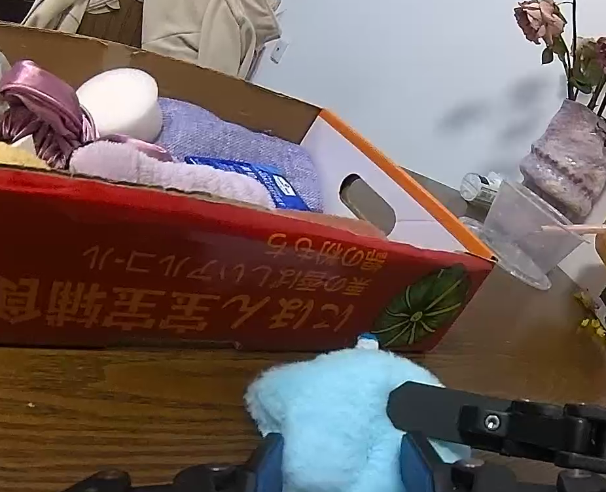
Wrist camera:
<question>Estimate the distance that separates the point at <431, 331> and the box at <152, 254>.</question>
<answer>17.0 cm</answer>
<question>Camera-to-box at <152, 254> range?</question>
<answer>15.5 cm</answer>
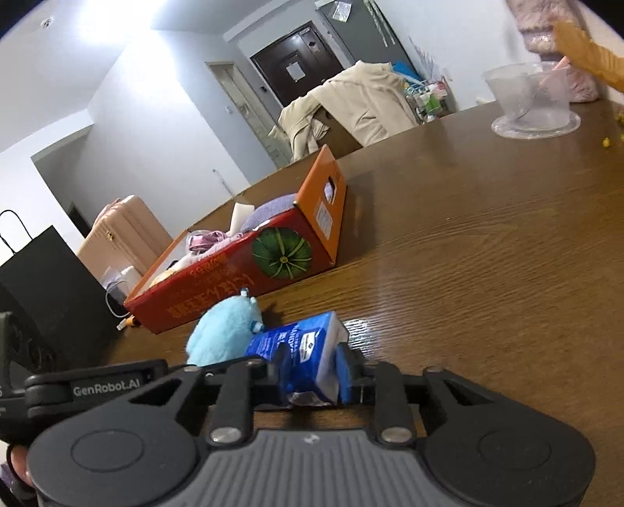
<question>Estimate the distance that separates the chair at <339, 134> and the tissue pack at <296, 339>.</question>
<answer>105.0 cm</answer>
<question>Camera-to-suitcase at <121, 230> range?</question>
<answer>62.5 cm</answer>
